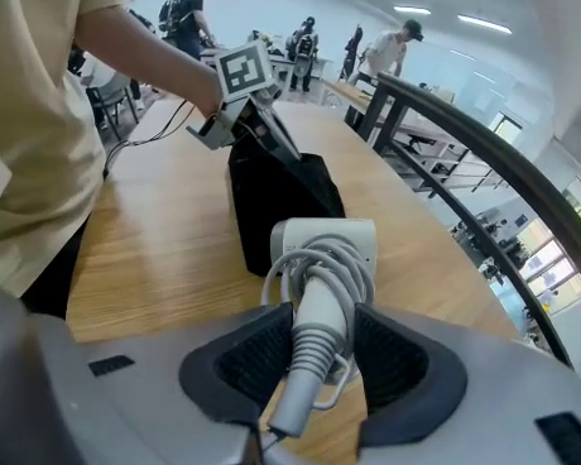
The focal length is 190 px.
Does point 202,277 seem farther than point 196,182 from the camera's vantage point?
No

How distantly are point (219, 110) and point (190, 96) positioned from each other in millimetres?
72

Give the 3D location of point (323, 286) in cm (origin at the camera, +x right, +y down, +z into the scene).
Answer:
(2.0, 3.4, 11.7)

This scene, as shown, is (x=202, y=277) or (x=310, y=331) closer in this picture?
(x=310, y=331)

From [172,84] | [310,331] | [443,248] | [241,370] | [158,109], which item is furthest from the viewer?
[158,109]

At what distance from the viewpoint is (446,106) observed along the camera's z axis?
385 millimetres

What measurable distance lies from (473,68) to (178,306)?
6.02 meters

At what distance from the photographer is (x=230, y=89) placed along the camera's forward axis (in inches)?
8.02

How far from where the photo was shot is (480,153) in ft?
1.09

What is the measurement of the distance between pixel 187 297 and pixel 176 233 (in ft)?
0.37

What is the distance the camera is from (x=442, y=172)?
1.41 meters

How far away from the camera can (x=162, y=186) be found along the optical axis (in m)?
0.36

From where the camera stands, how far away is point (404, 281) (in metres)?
0.31

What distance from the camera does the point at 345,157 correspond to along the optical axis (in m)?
0.54

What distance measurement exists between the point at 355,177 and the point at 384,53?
2022 millimetres

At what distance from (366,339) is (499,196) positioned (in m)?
4.77

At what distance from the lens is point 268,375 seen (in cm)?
8.9

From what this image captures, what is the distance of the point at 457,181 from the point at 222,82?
2.39 m

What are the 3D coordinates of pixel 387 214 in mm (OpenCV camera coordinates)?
(226, -41, 409)

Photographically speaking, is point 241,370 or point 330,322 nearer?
point 241,370

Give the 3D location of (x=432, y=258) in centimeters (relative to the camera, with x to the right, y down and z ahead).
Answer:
(30.5, 6.4, 34.6)

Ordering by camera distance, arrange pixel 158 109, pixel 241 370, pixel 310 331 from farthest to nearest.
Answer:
pixel 158 109 > pixel 310 331 > pixel 241 370

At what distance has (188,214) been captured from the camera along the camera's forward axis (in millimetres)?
331
